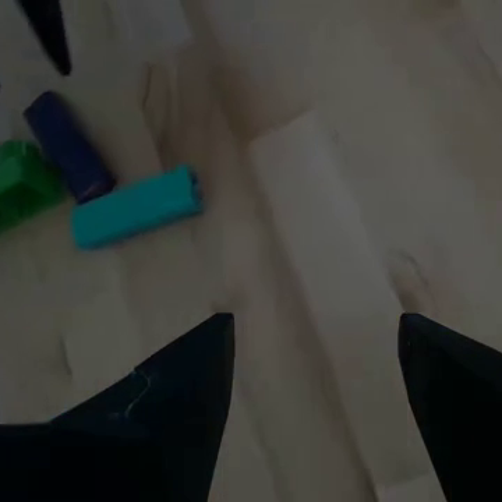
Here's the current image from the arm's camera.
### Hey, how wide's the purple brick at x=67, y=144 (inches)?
about 1.1 inches

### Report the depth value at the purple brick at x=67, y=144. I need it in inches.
about 10.6 inches

